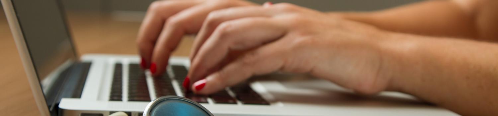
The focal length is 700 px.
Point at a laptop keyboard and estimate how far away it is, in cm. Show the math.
Position in the image: (169, 89)
Edge pixels: (112, 82), (269, 104)
Size in the image = sqrt((269 - 112)**2 + (104 - 82)**2) = 159 px
True size ~ 11.5 cm
Distance from the camera = focal length * true size / size in the image = 700 * 11.5 / 159 = 50.6 cm
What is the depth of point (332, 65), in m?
0.501
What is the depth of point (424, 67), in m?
0.501
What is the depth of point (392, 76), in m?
0.507
